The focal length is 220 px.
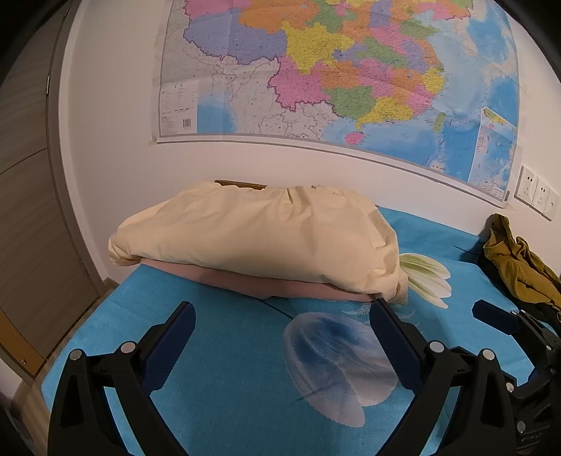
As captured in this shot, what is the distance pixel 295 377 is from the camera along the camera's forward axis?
17.7cm

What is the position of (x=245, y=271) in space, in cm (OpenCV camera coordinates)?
(-3.9, 3.6, 24.1)

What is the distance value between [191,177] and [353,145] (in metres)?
0.407

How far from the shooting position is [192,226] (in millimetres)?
273

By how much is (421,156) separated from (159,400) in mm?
559

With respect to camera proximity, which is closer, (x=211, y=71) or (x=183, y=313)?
(x=183, y=313)

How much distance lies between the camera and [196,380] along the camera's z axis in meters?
0.164

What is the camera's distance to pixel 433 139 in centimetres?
32.4

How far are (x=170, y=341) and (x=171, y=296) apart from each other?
19.6cm

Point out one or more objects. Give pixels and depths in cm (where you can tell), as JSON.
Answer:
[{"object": "cream pillow", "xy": [259, 234], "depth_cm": 25.4}, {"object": "pink folded cloth", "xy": [281, 285], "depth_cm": 25.2}, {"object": "blue floral bedsheet", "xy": [228, 368], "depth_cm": 18.0}, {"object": "olive-yellow garment", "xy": [519, 266]}, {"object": "wall map", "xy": [333, 70], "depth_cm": 31.4}]

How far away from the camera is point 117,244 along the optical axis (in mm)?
297

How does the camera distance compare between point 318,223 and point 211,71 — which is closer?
point 318,223

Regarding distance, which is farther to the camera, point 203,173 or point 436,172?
point 203,173

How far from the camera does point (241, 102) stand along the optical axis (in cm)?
39.6

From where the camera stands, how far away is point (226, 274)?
256 millimetres

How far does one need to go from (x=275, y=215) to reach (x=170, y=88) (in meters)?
0.459

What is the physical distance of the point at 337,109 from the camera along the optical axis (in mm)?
358

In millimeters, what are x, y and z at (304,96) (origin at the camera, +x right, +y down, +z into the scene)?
(47, -287, 361)
